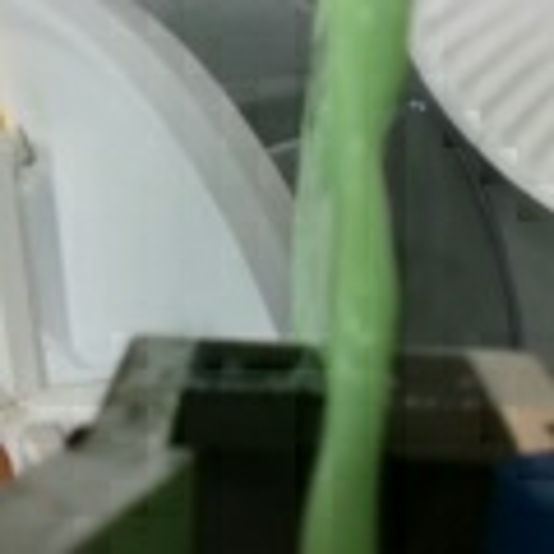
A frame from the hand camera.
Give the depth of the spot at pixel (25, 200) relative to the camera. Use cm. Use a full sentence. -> The distance between the lens and the spot at pixel (25, 200) is 21.2 cm.
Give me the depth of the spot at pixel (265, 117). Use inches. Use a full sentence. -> The spot at pixel (265, 117) sits 7.4 in from the camera.
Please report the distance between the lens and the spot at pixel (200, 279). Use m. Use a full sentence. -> The spot at pixel (200, 279) has a depth from the camera of 0.176 m.
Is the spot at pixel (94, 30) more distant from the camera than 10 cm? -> yes
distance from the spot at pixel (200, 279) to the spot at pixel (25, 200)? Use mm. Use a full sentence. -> From the spot at pixel (200, 279) to the spot at pixel (25, 200) it is 72 mm.
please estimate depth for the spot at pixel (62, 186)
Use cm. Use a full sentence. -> The distance from the camera to the spot at pixel (62, 186) is 21.0 cm.
